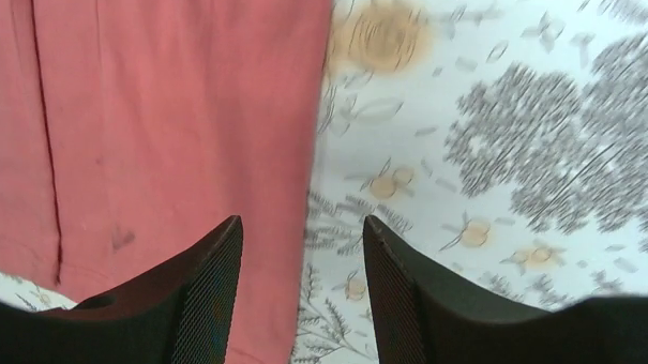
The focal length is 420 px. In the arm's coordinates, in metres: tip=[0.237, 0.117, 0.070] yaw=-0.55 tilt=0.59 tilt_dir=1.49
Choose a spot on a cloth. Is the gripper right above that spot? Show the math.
Cloth: at (145, 47)
Going straight down, the gripper lands at: (338, 170)
Offset right in the picture ≈ -0.094 m
Offset up in the picture ≈ 0.055 m
Picture right, in the arm's axes = (cos(yaw), sin(yaw)) = (cos(-0.55), sin(-0.55)) = (0.853, -0.523)
Picture up, in the arm's axes = (-sin(yaw), cos(yaw)) = (0.523, 0.853)
Move = offset right · picture right + offset up · picture up = -0.094 · (0.853, -0.523) + 0.055 · (0.523, 0.853) = (-0.051, 0.096) m
New position = tip + move = (0.237, 0.117) + (-0.051, 0.096) = (0.186, 0.213) m
Length of the move = √((-0.051)² + 0.096²) = 0.109 m
Lined up (within 0.02 m)? 0.109 ≥ 0.02, so no
